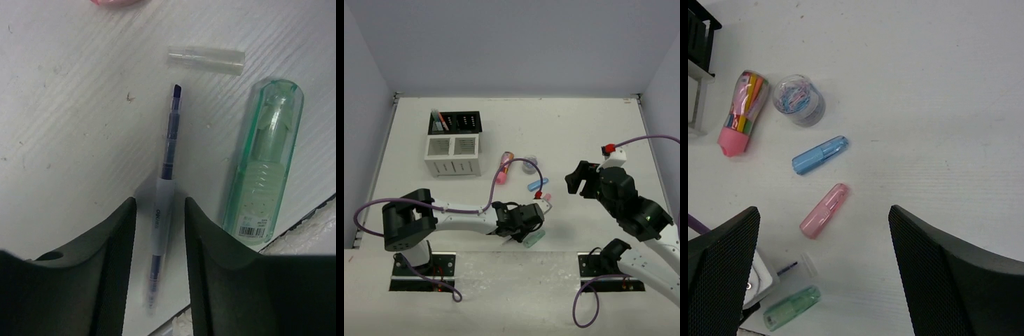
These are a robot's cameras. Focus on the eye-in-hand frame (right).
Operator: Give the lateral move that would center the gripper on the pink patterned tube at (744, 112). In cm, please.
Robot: Centering the tool tip on the pink patterned tube at (744, 112) calls for a sideways translation of 12.1 centimeters left.
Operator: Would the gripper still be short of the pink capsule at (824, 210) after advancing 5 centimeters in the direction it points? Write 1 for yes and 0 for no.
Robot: 1
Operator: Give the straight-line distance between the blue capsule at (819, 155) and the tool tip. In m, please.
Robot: The blue capsule at (819, 155) is located 0.233 meters from the end effector's fingertips.
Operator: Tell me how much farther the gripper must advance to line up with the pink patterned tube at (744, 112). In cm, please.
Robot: The approach depth from the fingertips to the pink patterned tube at (744, 112) is about 25.0 centimeters.
